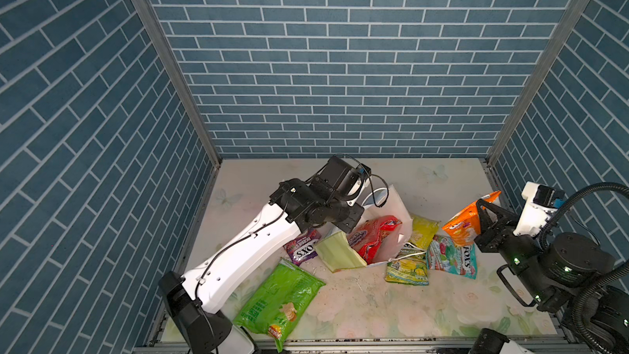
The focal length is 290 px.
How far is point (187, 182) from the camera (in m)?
1.05
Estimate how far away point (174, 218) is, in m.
0.98
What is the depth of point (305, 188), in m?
0.49
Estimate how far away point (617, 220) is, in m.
0.70
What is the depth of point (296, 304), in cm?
81.3
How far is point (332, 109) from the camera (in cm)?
107.7
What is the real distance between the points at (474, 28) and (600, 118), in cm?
42.0
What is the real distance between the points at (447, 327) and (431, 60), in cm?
81.9
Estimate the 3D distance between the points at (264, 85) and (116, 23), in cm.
40.9
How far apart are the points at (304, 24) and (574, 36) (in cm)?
78.8
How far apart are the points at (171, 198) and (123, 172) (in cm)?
22.5
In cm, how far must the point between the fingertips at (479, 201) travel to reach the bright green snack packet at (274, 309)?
60.6
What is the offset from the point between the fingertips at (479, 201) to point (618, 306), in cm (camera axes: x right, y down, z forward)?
10.3, 13.3, -18.1
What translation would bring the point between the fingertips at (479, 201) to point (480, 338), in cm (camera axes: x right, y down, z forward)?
5.7, 33.4, 11.6
